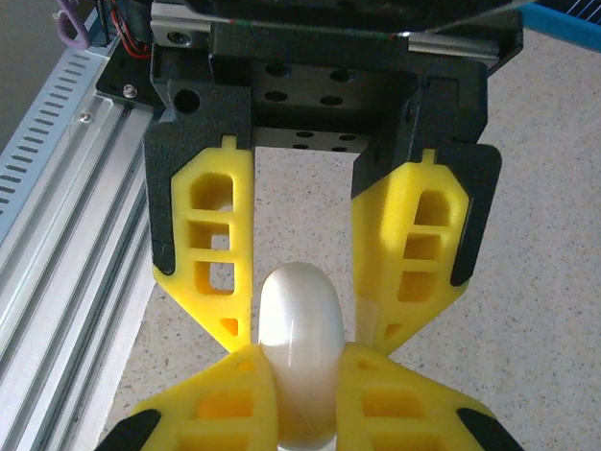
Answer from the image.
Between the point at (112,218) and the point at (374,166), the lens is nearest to the point at (374,166).
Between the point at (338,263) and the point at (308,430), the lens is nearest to the point at (308,430).
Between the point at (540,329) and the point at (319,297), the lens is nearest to the point at (319,297).
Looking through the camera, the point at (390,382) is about 7 centimetres away.
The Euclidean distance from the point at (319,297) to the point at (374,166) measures 5 centimetres.
